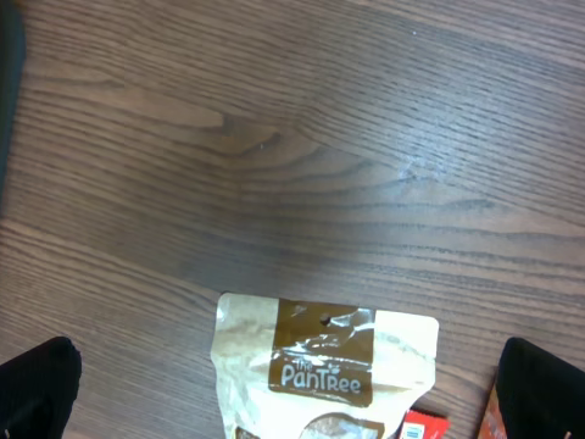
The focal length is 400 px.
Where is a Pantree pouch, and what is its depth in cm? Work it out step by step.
Position in the image: (324, 366)
Edge pixels: (215, 365), (432, 380)
Apparent size = sqrt((432 - 215)^2 + (380 - 365)^2) = 218 px
True size: about 15.3 cm
Distance from the camera = focal length * true size / apparent size = 400 * 15.3 / 218 = 28.1 cm
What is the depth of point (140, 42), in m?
0.264
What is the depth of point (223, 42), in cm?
25.9
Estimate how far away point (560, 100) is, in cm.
24.5
